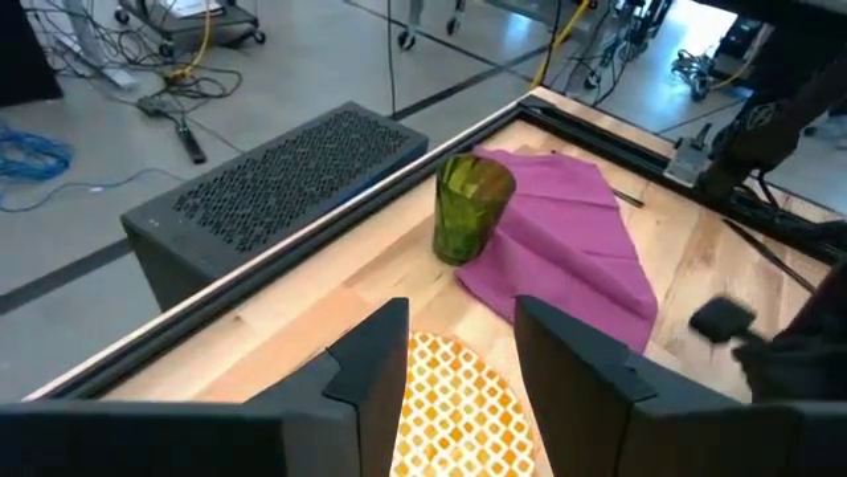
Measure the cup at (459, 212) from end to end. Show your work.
Real size: about 13.0 cm
Edges: (438, 256), (486, 159)
Size in pixels = sqrt((486 - 438)^2 + (256 - 159)^2) = 108 px
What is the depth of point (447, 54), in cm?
297.0
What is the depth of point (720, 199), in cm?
69.9
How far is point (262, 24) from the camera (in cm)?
283.8
